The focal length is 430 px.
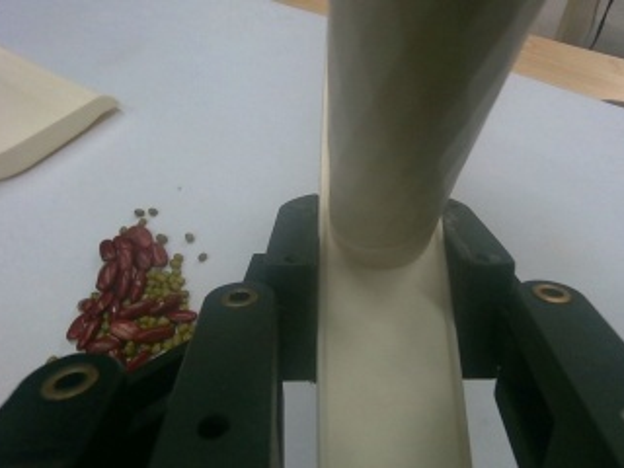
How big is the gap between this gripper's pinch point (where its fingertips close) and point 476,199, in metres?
0.137

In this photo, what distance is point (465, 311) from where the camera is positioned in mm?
80

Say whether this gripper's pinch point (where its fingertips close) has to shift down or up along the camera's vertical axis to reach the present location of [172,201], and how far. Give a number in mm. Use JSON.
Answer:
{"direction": "up", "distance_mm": 25}

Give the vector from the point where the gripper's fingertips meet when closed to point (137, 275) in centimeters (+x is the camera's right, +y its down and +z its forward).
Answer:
(-10.0, 1.4, 9.8)

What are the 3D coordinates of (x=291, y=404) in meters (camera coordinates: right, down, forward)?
(-0.008, 0.068, 0.169)

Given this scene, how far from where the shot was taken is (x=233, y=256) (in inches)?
8.51

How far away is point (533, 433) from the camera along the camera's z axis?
0.065 m

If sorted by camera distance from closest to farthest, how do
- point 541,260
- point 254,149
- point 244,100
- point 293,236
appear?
point 293,236 < point 541,260 < point 254,149 < point 244,100

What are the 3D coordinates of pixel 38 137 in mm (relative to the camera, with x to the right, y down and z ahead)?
(-167, -59, 270)

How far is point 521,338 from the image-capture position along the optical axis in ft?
0.223

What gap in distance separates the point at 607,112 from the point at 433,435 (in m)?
0.280

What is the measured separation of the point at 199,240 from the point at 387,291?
158mm

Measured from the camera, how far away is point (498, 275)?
0.252ft

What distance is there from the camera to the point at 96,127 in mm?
295

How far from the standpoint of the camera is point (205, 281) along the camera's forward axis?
0.208m

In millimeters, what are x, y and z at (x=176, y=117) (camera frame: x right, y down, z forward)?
(-91, -79, 294)

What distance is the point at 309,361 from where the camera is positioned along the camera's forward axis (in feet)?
0.267

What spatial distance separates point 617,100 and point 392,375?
1.092ft

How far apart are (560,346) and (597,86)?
1.108 ft

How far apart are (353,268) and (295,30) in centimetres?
32.3

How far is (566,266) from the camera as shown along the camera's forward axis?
0.638 ft

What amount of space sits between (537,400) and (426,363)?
0.019 meters

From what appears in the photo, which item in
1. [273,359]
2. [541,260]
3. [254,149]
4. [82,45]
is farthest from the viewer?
[82,45]

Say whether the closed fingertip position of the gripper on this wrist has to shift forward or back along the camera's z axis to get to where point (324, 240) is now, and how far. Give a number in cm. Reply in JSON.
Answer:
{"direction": "back", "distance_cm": 1.9}

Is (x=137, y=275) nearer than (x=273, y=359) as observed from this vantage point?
No

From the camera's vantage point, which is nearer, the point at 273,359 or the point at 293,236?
the point at 273,359

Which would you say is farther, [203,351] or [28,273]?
[28,273]
